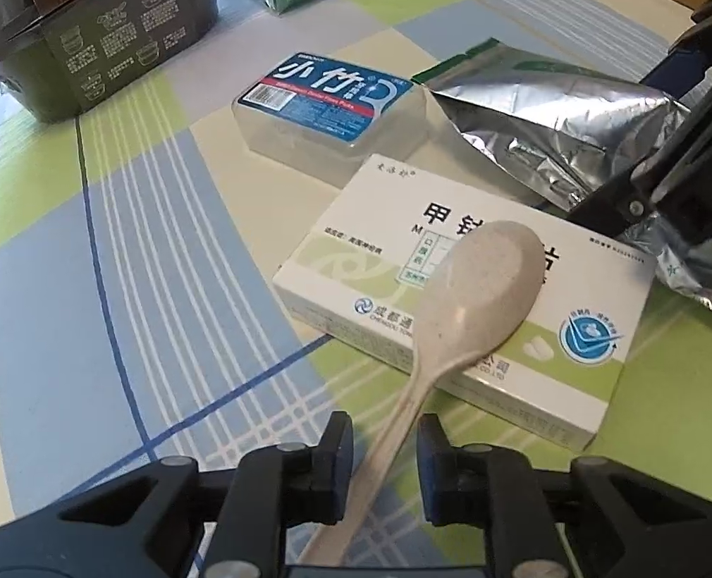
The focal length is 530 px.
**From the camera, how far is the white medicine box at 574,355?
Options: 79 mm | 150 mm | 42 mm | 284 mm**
150 mm

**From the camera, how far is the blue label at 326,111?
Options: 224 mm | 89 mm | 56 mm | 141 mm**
224 mm

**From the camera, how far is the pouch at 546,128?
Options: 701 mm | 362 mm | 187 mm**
187 mm

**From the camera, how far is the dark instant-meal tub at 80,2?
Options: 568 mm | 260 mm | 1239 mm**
260 mm

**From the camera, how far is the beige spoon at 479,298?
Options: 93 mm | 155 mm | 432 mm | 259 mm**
155 mm

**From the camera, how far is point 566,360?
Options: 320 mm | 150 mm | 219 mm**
150 mm

